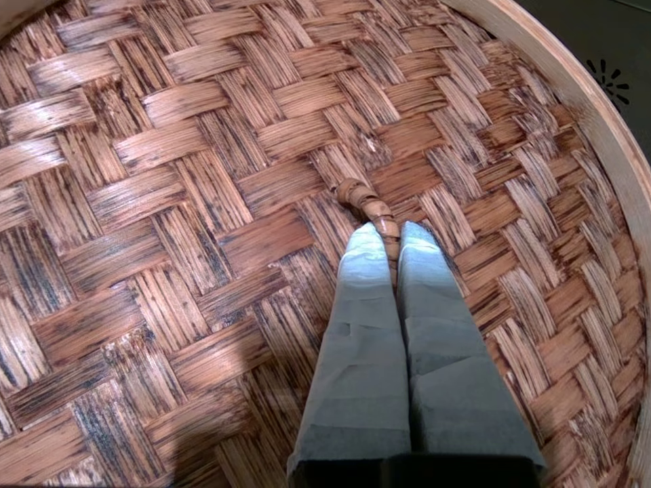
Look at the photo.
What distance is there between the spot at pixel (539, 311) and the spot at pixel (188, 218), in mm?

Roughly 136 mm in a straight line.

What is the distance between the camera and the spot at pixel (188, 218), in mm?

Somewhere near 150 mm.

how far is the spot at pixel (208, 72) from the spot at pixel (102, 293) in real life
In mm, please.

About 91 mm, straight-line.

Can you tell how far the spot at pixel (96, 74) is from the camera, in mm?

Close to 158 mm.

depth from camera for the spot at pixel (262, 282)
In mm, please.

148 mm from the camera.

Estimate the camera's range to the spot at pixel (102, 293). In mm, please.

Looks like 137 mm.

